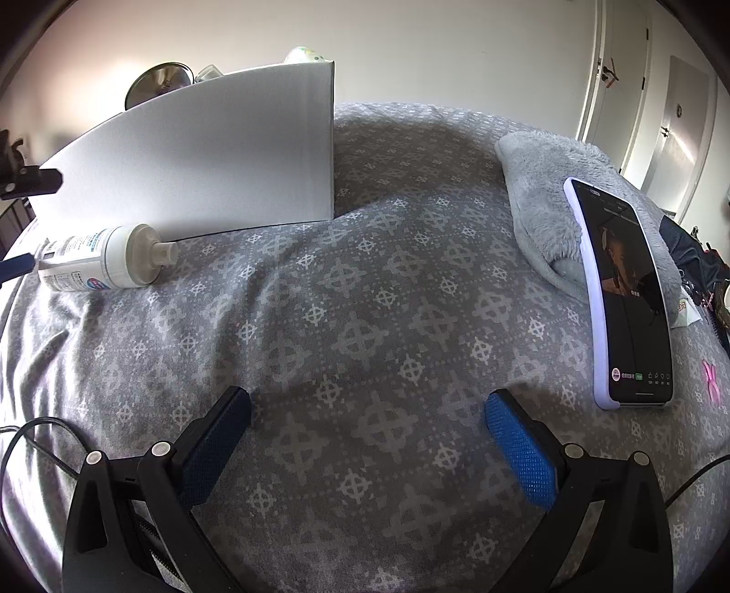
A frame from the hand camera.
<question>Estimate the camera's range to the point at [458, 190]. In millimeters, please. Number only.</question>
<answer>286</answer>
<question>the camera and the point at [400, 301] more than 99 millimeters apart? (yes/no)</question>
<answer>Yes</answer>
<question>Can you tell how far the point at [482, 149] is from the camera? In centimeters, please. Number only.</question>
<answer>38.8</answer>
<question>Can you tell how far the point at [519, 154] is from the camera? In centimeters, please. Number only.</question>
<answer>26.5</answer>
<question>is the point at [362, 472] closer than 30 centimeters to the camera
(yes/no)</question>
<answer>Yes</answer>
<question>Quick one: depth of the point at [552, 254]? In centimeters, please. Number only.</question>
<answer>18.8</answer>
